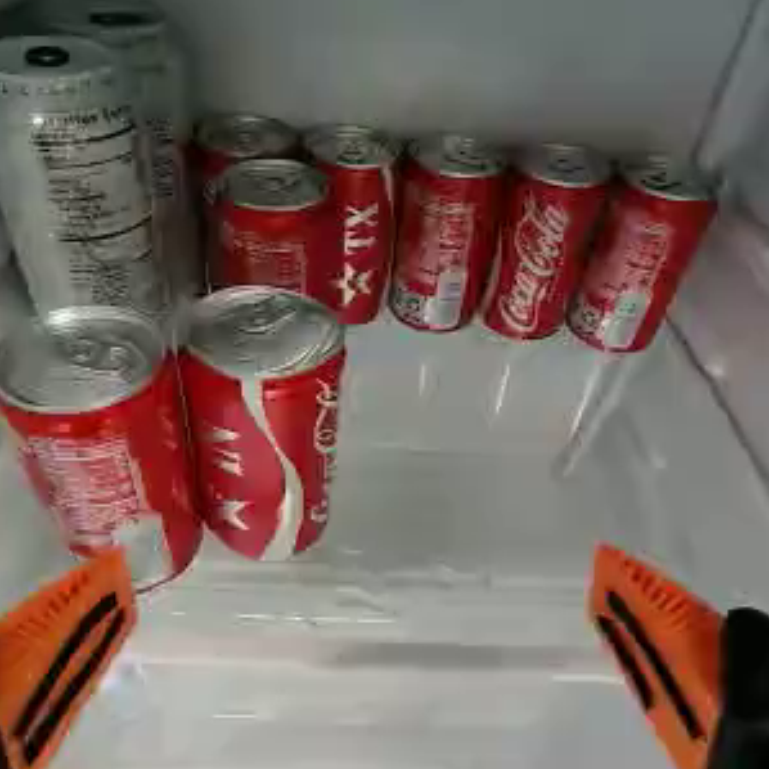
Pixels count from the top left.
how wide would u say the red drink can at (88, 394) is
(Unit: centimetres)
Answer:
5.2 centimetres wide.
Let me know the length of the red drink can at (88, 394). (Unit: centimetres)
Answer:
around 11.1 centimetres
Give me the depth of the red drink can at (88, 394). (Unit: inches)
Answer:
Maybe 7.6 inches.
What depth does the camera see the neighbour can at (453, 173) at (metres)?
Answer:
Looks like 0.321 metres.
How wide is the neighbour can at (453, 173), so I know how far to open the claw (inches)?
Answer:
About 2.1 inches.
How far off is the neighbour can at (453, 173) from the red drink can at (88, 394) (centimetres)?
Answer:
That's roughly 22.2 centimetres.
